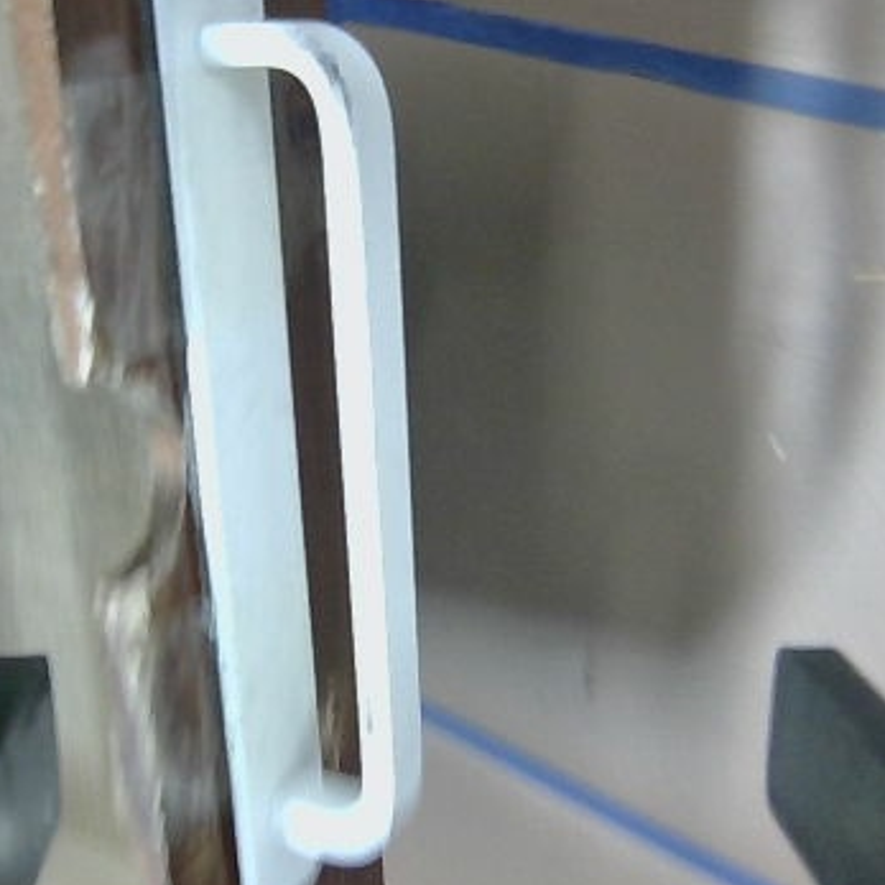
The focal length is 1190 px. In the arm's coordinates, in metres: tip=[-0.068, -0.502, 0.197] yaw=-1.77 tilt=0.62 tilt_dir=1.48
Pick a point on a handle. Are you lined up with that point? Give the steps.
Handle: pixel (307, 819)
Spot straight below the gripper: (819, 361)
Offset right in the image ≈ -0.050 m
Offset up in the image ≈ -0.068 m
Image right, in the arm's axes = (cos(yaw), sin(yaw)) = (cos(-1.77), sin(-1.77)) = (-0.198, -0.980)
Image up, in the arm's axes = (-sin(yaw), cos(yaw)) = (0.980, -0.198)
Move = offset right · image right + offset up · image up = -0.050 · (-0.198, -0.980) + (-0.068) · (0.980, -0.198) = (-0.057, 0.062) m
New position = tip + move = (-0.068, -0.502) + (-0.057, 0.062) = (-0.125, -0.440) m
Distance to move = √((-0.057)² + 0.062²) = 0.084 m
Lined up (within 0.02 m)? 0.084 ≥ 0.02, so no
